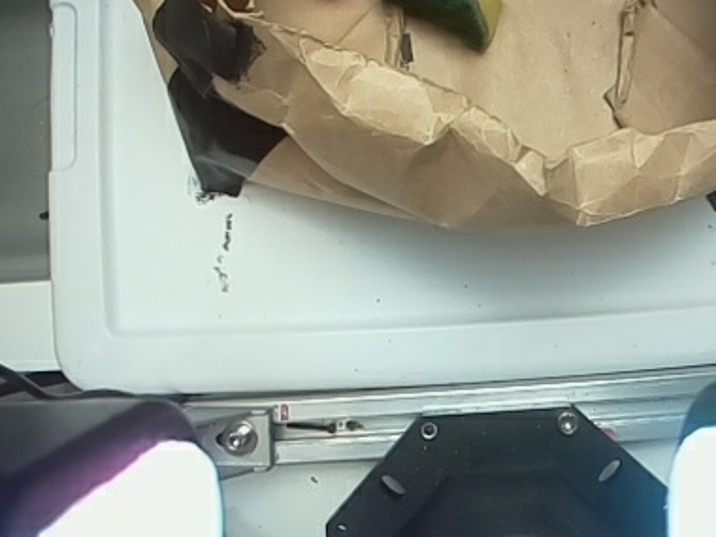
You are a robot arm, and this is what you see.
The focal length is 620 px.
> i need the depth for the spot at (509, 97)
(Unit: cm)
29.9 centimetres
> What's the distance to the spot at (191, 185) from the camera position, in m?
0.331 metres
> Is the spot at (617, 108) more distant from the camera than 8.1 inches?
Yes
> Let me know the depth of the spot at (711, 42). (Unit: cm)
27.9 centimetres
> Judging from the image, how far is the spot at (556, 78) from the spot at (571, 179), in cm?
12.3 centimetres
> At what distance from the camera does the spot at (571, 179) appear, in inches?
7.8 inches
